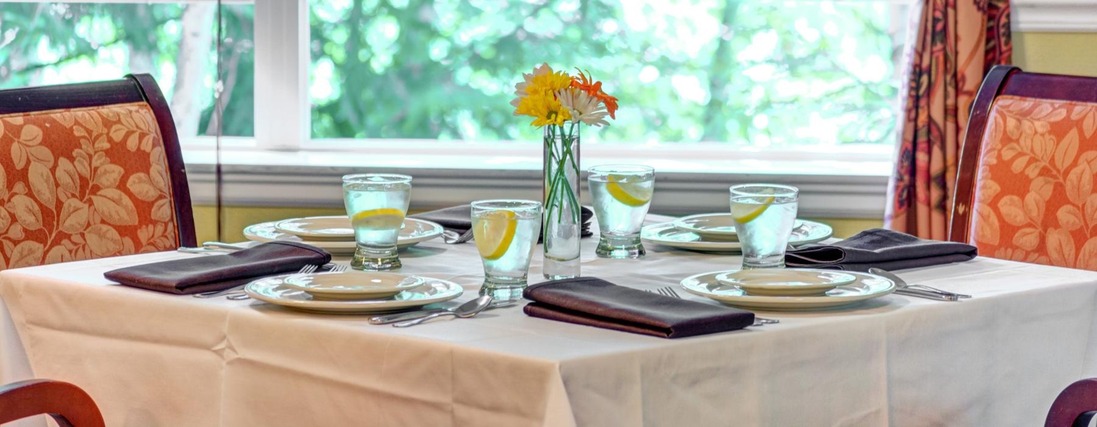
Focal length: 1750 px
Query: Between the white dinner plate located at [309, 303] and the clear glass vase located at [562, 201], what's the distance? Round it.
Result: approximately 0.4 m
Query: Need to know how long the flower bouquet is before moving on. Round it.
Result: approximately 0.3 m
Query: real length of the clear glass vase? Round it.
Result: approximately 0.2 m
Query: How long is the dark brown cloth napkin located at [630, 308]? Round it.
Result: approximately 0.3 m
